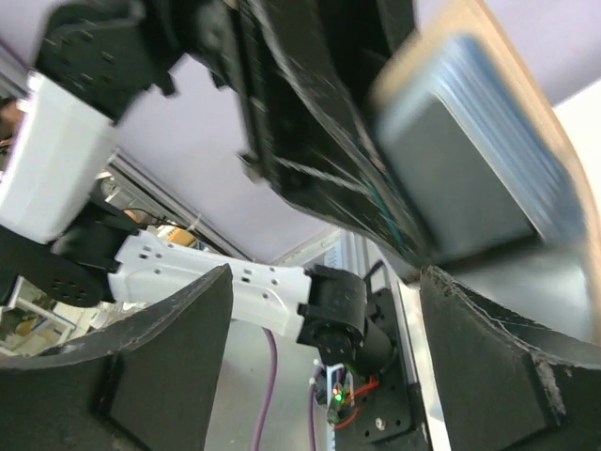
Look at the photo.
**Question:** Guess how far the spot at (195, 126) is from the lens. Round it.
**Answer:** ~66cm

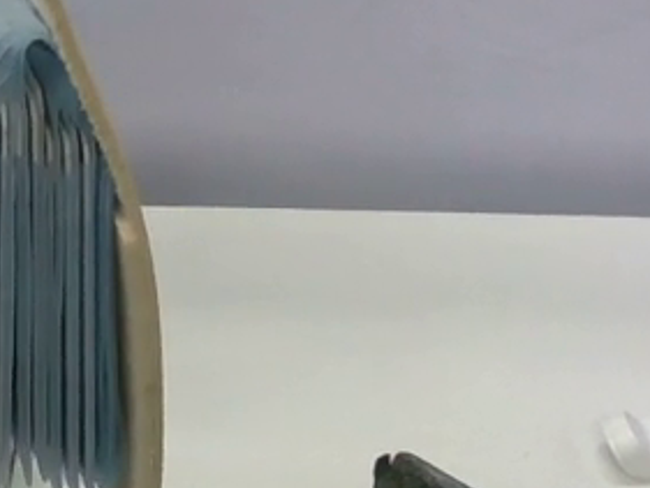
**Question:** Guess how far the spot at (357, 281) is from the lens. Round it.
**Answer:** ~70cm

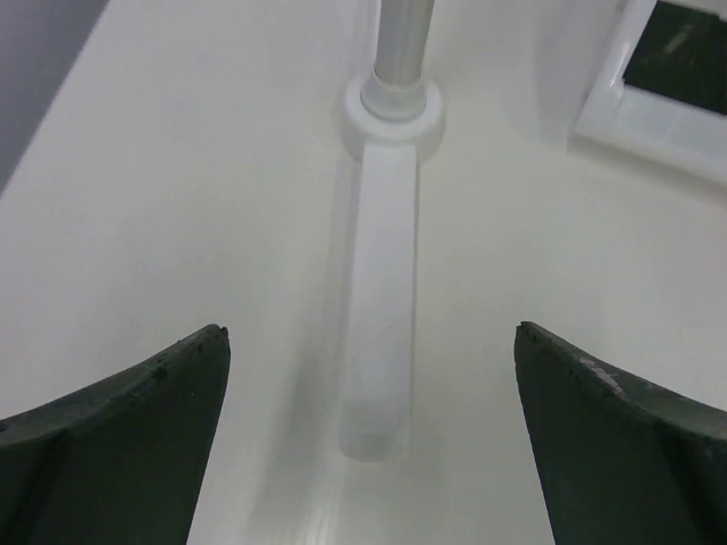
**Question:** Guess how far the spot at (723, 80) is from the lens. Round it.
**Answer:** ~30cm

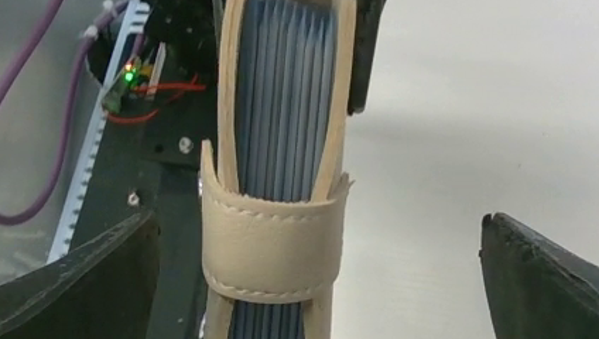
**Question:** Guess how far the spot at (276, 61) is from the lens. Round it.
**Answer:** ~12cm

